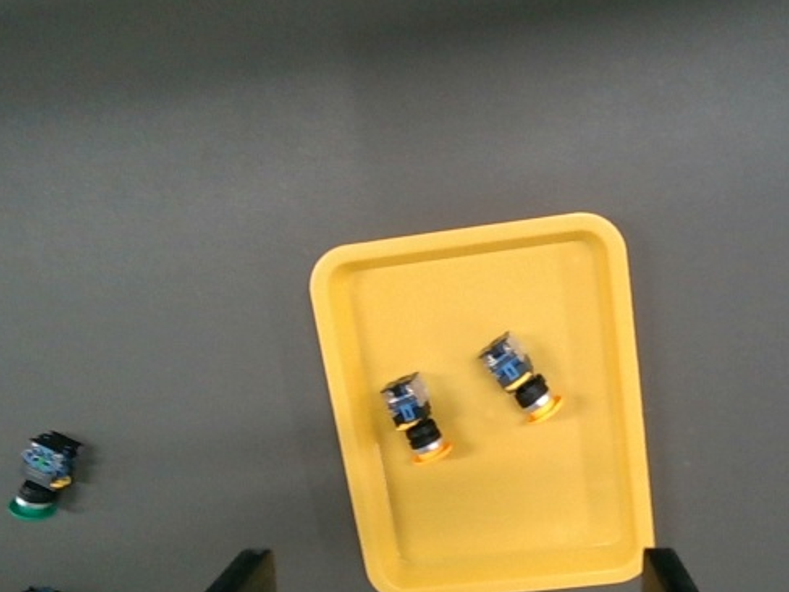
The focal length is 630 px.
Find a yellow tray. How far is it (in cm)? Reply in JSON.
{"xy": [532, 505], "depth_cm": 58.8}
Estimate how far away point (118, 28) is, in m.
0.52
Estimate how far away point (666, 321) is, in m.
0.54
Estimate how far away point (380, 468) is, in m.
0.58
